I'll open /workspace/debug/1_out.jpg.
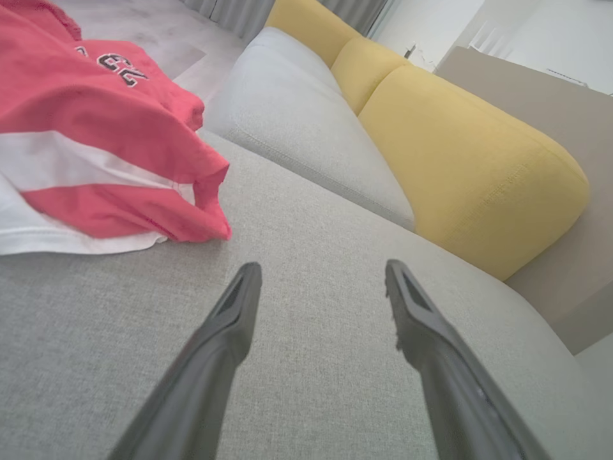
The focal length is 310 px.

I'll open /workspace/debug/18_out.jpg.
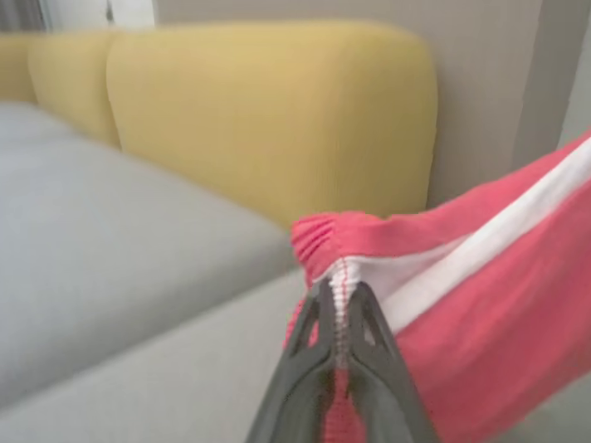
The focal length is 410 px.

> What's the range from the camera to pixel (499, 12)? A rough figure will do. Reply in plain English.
From the lens, pixel (499, 12) is about 68 cm away.
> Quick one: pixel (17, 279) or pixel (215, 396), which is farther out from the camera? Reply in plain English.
Between pixel (215, 396) and pixel (17, 279), the object deeper in the scene is pixel (17, 279).
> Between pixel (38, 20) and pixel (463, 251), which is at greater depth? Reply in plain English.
Of pixel (38, 20) and pixel (463, 251), the camera is farther from pixel (38, 20).
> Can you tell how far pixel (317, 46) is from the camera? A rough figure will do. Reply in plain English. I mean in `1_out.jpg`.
The z-distance from the camera to pixel (317, 46) is 242 cm.
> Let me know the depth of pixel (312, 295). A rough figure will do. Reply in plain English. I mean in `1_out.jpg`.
As far as I can tell, pixel (312, 295) is 30 cm from the camera.
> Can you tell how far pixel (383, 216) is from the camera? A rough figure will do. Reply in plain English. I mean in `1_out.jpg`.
Looking through the camera, pixel (383, 216) is about 77 cm away.
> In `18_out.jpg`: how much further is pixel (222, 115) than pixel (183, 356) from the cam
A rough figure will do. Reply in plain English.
Along the optical axis, pixel (222, 115) is offset behind pixel (183, 356) by 49 cm.
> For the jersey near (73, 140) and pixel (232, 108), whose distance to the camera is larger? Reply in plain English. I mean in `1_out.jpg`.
Between the jersey near (73, 140) and pixel (232, 108), the object deeper in the scene is pixel (232, 108).
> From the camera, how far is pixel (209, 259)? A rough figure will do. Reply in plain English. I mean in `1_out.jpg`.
The camera is separated from pixel (209, 259) by 27 cm.
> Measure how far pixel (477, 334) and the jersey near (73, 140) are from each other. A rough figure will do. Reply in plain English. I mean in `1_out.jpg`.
Between pixel (477, 334) and the jersey near (73, 140), the distance is 48 cm.
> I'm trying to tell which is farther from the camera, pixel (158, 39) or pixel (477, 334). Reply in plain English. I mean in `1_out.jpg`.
When pixel (158, 39) and pixel (477, 334) are compared by camera distance, the farther is pixel (158, 39).
